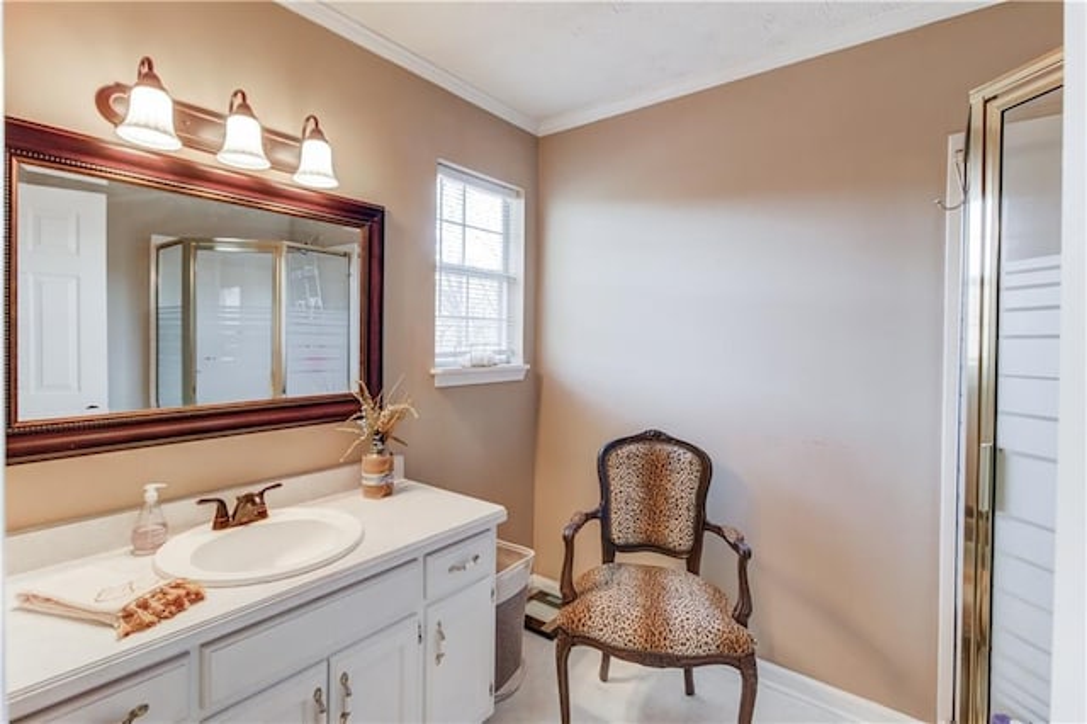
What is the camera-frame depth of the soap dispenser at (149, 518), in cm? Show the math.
Opposite edges: (150, 483), (150, 554)
True size parallel to the image plane ≈ 19.4 cm
Size in pixels = 554 − 483 = 71 px
Focal length ≈ 550 px
Depth = focal length × true size / size in pixels = 550 × 19.4 / 71 = 150.3 cm
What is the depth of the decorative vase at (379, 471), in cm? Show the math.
Opposite edges: (377, 437), (377, 498)
True size parallel to the image plane ≈ 21.8 cm
Size in pixels = 498 − 437 = 61 px
Depth = focal length × true size / size in pixels = 550 × 21.8 / 61 = 196.6 cm
